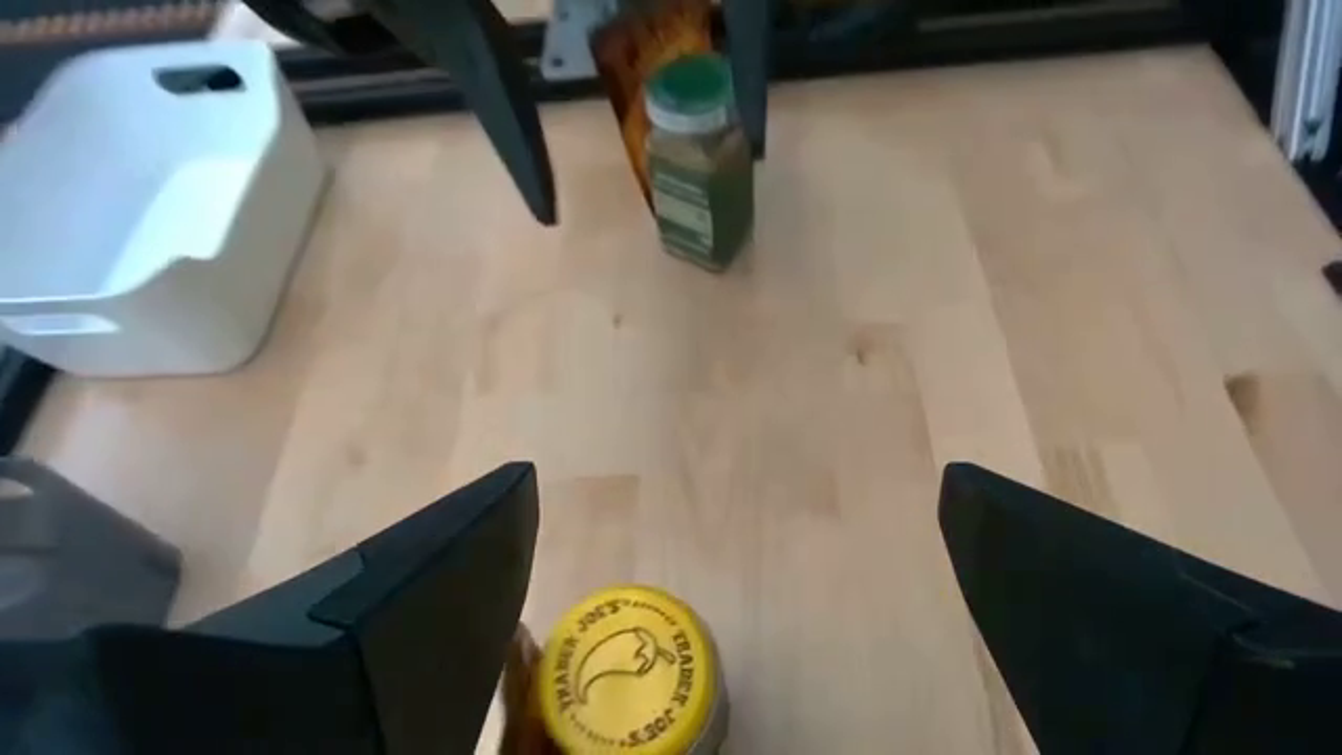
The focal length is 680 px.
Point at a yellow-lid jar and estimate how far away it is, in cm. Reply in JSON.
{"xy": [628, 672], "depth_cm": 17.9}
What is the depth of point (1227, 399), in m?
0.314
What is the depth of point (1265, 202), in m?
0.370
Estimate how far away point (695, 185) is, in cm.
33.0
